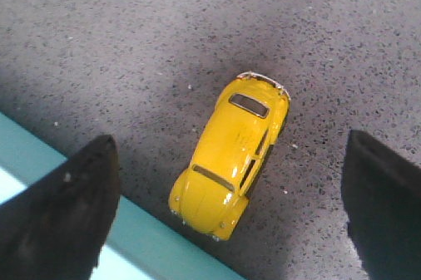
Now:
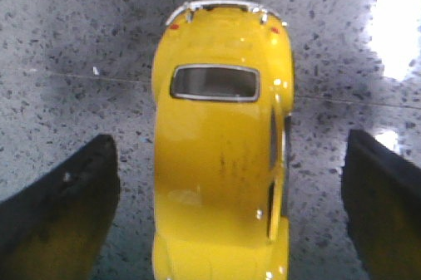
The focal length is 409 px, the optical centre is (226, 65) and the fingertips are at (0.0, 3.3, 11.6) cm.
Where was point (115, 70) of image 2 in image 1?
[198, 90]
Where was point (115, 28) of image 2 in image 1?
[209, 71]
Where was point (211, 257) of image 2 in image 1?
[208, 188]
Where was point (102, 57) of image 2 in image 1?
[196, 81]
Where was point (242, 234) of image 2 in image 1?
[229, 177]
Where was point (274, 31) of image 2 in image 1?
[283, 99]
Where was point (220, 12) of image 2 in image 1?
[263, 81]
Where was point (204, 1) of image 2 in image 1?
[258, 74]
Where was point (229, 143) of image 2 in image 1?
[245, 128]
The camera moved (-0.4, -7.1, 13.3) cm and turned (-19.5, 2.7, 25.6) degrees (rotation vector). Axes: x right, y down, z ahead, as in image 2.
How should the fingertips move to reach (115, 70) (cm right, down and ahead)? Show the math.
In image 1: (198, 90)
Lens distortion: small
Corrected for the turn = (198, 90) rotated by (19.5, -2.7, -25.6) degrees = (160, -33)
Disparity in y = -33 − 70 = -103 px
Pixels from centre = -33 − 65 = -98 px
Depth = (focal length × move down − pixels from centre × move ahead) ÷ disparity = (409 × (-7.1) − (-98) × 13.3) ÷ (-103) = (-2903.9 − (-1303.4)) ÷ (-103) = -1600.5 ÷ (-103) = 15.5 cm
Right of the camera = (x − centre x) × depth ÷ focal length = (115 − 226) × 15.5 ÷ 409 = -4.2 cm
Down from the camera = (y − centre y) × depth ÷ focal length = (70 − 65) × 15.5 ÷ 409 = 0.2 cm
Offset = (right, down, depth) − fingertips = (-4.2, 0.2, 15.5) − (0.0, 3.3, 11.6) = (-4.2, -3.1, 3.9) cm
Is that point where the fingertips would close? no
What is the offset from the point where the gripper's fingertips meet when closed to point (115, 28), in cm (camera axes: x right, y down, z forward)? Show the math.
In image 1: (209, 71)
Lens distortion: small
Corrected for the turn = (209, 71) rotated by (19.5, -2.7, -25.6) degrees = (161, -57)
Disparity in y = -57 − 28 = -85 px
Pixels from centre = -57 − 65 = -122 px
Depth = (focal length × move down − pixels from centre × move ahead) ÷ disparity = (409 × (-7.1) − (-122) × 13.3) ÷ (-85) = (-2903.9 − (-1622.6)) ÷ (-85) = -1281.3 ÷ (-85) = 15.1 cm
Right of the camera = (x − centre x) × depth ÷ focal length = (115 − 226) × 15.1 ÷ 409 = -4.1 cm
Down from the camera = (y − centre y) × depth ÷ focal length = (28 − 65) × 15.1 ÷ 409 = -1.4 cm
Offset = (right, down, depth) − fingertips = (-4.1, -1.4, 15.1) − (0.0, 3.3, 11.6) = (-4.1, -4.7, 3.5) cm
Is that point where the fingertips would close? no
